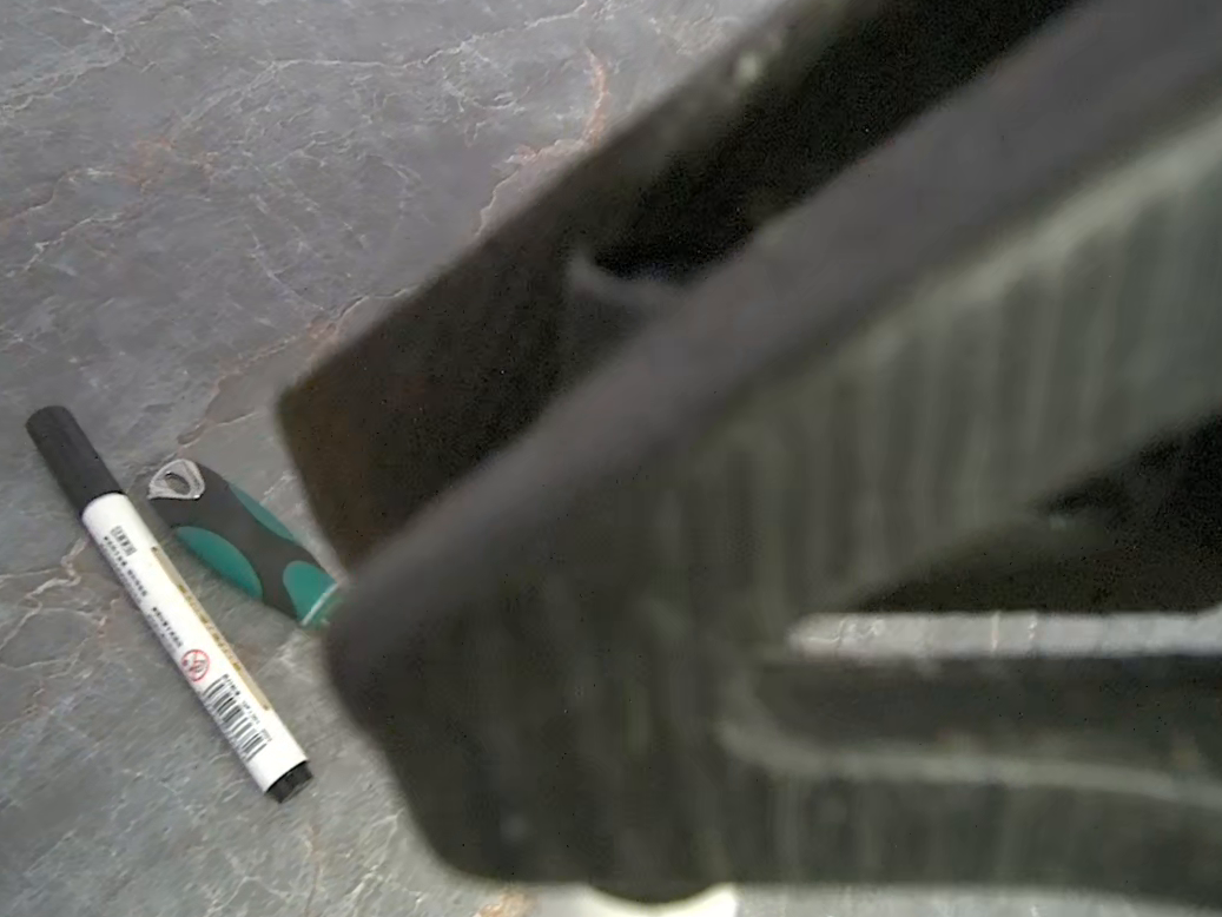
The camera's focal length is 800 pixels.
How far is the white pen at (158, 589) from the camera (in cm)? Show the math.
Real size ≈ 14.0 cm
Edge pixels: (37, 412), (296, 791)
Size in pixels = √((296 - 37)² + (791 - 412)²) = 459 px
Depth = focal length · real size / size in pixels = 800 · 14.0 / 459 = 24.4 cm
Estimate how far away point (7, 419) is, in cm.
25.6
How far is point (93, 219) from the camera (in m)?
0.30
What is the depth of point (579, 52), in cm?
45.1
